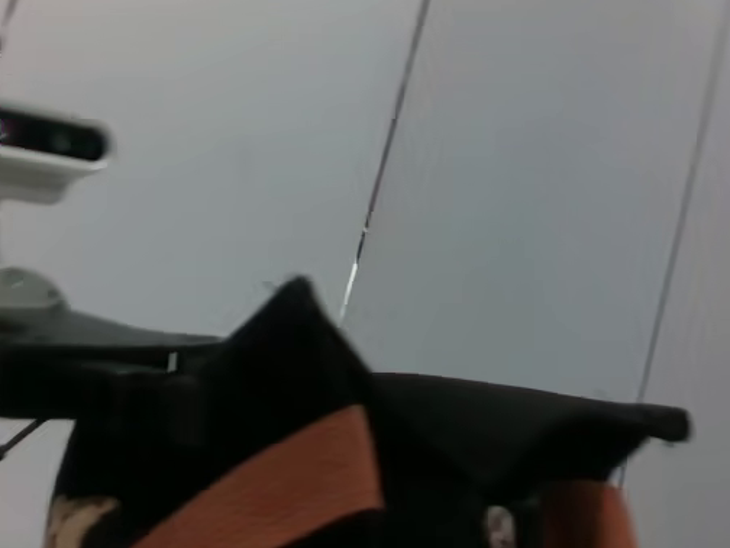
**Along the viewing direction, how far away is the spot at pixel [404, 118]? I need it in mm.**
874 mm.

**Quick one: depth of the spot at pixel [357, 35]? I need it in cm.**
90.5 cm.

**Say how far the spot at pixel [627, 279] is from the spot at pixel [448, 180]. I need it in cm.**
22.1 cm.

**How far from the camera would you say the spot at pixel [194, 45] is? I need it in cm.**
84.3 cm.

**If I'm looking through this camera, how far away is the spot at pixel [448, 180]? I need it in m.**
0.823 m.

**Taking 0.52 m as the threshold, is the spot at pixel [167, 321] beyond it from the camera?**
Yes.

